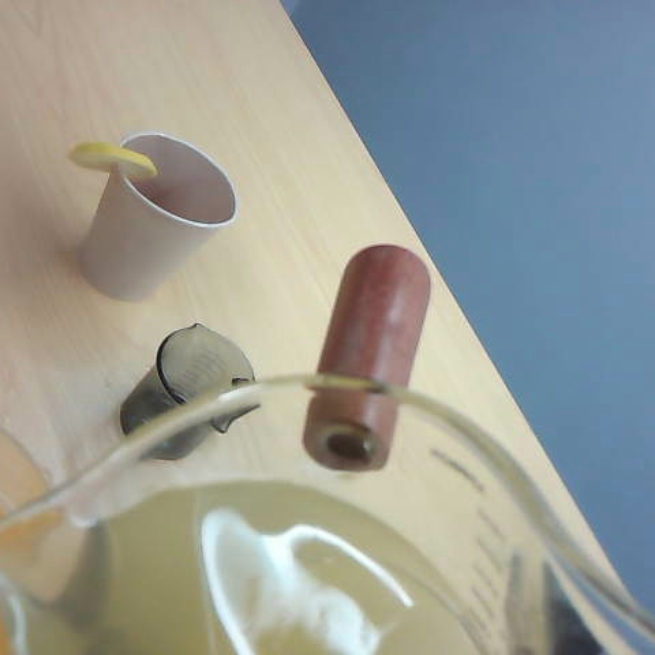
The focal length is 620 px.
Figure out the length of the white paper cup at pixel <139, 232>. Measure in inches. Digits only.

4.2

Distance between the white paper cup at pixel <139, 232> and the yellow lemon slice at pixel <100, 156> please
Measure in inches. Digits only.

1.9

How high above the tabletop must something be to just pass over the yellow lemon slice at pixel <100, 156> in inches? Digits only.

4.2

